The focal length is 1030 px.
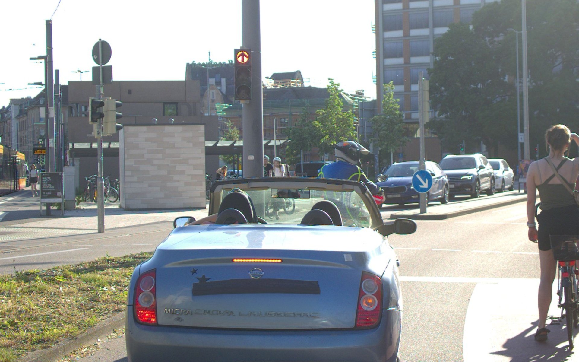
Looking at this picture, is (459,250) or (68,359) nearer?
(68,359)

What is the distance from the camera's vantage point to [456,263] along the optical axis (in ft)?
50.9

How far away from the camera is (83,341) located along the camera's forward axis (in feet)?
27.0

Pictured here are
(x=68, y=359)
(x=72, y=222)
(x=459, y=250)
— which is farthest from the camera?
(x=72, y=222)

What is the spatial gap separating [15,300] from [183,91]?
2471 inches

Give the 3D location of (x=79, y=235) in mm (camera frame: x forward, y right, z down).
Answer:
(23385, -4702, 1310)

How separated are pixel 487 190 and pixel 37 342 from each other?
3128cm

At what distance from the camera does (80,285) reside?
11.4m

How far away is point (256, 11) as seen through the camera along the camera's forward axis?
648 inches

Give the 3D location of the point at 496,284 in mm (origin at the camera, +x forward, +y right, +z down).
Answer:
(12995, 2628, 1341)

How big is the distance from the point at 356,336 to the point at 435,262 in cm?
1003

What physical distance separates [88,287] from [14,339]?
10.1 ft

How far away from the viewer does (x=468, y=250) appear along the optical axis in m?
17.6

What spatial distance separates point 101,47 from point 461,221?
31.7 feet

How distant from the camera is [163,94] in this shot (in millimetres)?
72226

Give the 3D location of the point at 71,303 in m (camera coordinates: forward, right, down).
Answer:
(10.03, -2.10, 1.21)

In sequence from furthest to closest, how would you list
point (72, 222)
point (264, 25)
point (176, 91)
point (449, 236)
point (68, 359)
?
1. point (176, 91)
2. point (72, 222)
3. point (449, 236)
4. point (264, 25)
5. point (68, 359)

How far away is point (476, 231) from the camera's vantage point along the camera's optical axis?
2200cm

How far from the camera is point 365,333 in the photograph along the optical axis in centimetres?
576

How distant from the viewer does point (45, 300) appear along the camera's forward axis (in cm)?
1046

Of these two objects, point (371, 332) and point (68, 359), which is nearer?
point (371, 332)

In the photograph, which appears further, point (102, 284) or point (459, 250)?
point (459, 250)

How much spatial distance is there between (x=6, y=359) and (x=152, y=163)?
27.5 meters
